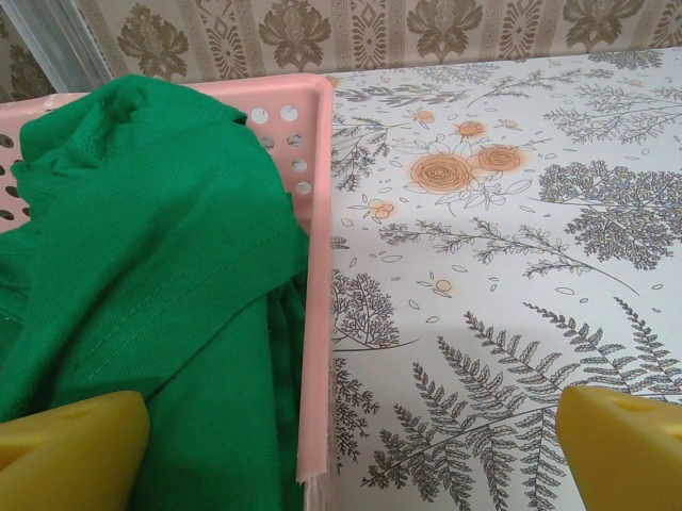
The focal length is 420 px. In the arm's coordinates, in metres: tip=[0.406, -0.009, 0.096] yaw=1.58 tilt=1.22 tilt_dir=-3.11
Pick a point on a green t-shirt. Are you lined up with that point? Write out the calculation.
Green t-shirt: at (140, 267)
Where the gripper would land if lowered vertically: (369, 500)
Offset right in the picture ≈ -0.057 m
Offset up in the picture ≈ 0.036 m
Picture right, in the arm's axes = (cos(yaw), sin(yaw)) = (cos(1.58), sin(1.58)) = (-0.009, 1.000)
Picture up, in the arm's axes = (-sin(yaw), cos(yaw)) = (-1.000, -0.009)
Move = offset right · picture right + offset up · picture up = -0.057 · (-0.009, 1.000) + 0.036 · (-1.000, -0.009) = (-0.035, -0.057) m
Target = tip + move = (0.406, -0.009) + (-0.035, -0.057) = (0.371, -0.066) m
Length of the move = √((-0.035)² + (-0.057)²) = 0.067 m
Lined up (within 0.02 m)? 0.067 ≥ 0.02, so no
